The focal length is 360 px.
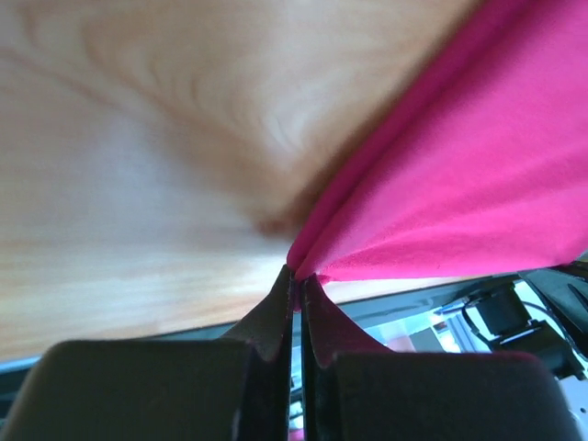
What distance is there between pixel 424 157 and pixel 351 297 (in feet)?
0.66

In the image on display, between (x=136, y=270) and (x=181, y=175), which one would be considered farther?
(x=136, y=270)

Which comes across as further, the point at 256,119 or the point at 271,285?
the point at 271,285

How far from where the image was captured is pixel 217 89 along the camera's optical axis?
0.224 ft

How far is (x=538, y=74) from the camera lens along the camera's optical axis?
0.294 feet

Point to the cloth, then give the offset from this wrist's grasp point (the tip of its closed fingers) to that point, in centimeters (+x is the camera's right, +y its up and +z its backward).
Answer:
(478, 184), offset (6.8, 3.5, 1.5)

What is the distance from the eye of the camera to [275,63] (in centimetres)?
6.7

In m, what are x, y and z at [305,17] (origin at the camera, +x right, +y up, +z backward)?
(0.001, 0.035, -0.061)

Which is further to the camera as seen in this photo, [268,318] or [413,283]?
[413,283]

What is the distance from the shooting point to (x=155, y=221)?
10.0 centimetres

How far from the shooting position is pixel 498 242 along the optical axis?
204mm

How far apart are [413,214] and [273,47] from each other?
0.09m

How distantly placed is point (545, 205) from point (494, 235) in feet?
0.09

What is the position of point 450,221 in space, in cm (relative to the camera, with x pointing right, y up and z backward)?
(6.5, 0.1, -15.6)

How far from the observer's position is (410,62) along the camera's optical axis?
0.08 meters

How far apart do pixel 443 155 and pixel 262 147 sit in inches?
2.20

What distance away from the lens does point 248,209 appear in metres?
0.11

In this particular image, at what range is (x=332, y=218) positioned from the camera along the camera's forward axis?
12.2 centimetres
